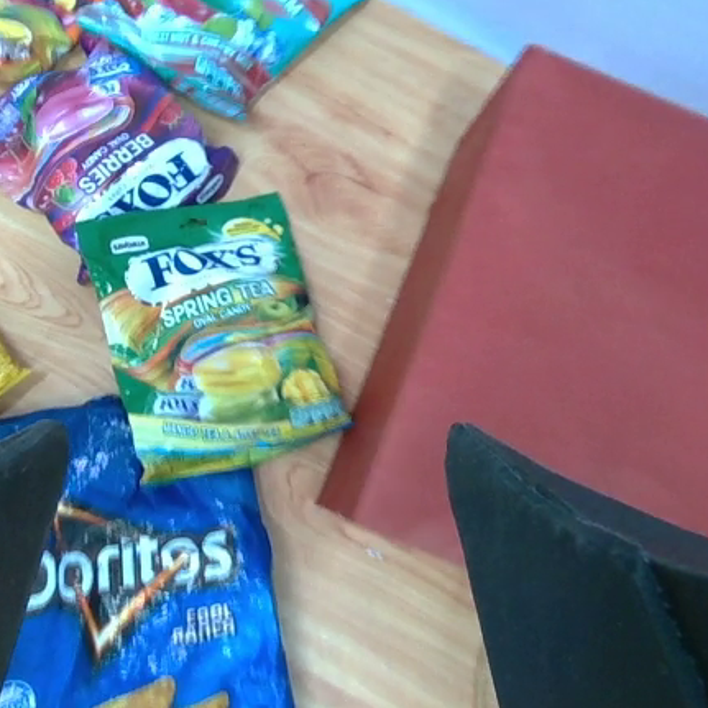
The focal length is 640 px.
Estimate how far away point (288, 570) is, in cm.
39.2
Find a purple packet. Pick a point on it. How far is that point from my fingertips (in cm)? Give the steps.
Where the fingertips would meet: at (253, 439), depth ≈ 14.9 cm
Purple packet: at (91, 142), depth ≈ 39.1 cm
Ahead = object depth − fingertip depth = 39.1 − 14.9 = 24.2 cm
Right of the fingertips ≈ -11.0 cm
Down from the fingertips ≈ -15.1 cm
Total distance = √(ahead² + right² + down²) = √(24.2² + (-11.0)² + (-15.1)²) = 30.6 cm
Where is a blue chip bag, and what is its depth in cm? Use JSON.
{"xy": [151, 621], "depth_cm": 35.9}
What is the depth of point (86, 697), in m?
0.340
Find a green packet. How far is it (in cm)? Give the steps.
Position in the image: (225, 375)
Opposite edges: (179, 208), (251, 463)
Apparent size = √((251 − 179)² + (463 − 208)²) = 265 px
Real size ≈ 16.6 cm
Depth = focal length × real size / apparent size = 640 × 16.6 / 265 = 40.1 cm
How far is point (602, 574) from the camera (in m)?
0.078
